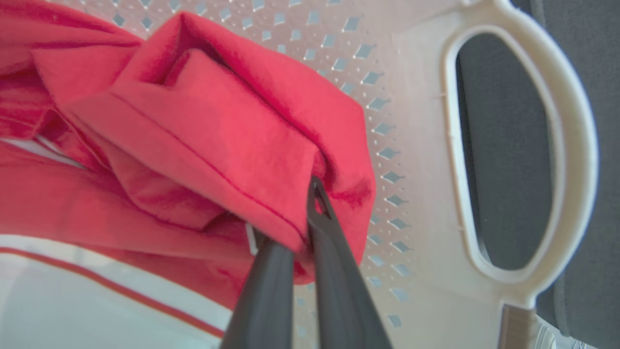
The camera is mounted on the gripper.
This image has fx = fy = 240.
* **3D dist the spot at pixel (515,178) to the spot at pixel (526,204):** 3 centimeters
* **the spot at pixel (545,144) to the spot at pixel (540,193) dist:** 5 centimeters
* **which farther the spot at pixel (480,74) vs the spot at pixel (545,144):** the spot at pixel (480,74)
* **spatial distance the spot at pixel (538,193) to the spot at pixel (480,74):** 14 centimeters
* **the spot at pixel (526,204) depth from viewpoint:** 24 centimeters
